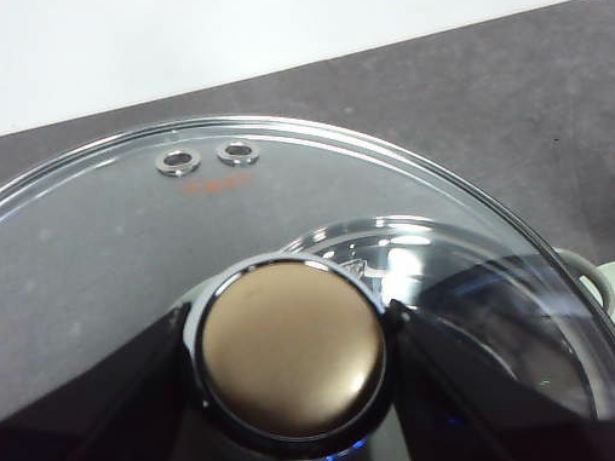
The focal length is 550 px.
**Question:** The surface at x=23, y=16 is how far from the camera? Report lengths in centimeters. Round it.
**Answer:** 63 cm or so.

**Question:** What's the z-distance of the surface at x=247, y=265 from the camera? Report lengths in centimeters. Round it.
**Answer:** 13 cm.

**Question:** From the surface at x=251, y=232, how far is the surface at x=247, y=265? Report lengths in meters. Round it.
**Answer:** 0.07 m

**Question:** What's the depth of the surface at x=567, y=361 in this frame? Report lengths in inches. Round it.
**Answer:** 7 in.

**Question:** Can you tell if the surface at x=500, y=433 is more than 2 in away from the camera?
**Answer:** Yes.

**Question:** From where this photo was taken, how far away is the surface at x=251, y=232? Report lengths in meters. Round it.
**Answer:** Approximately 0.20 m.

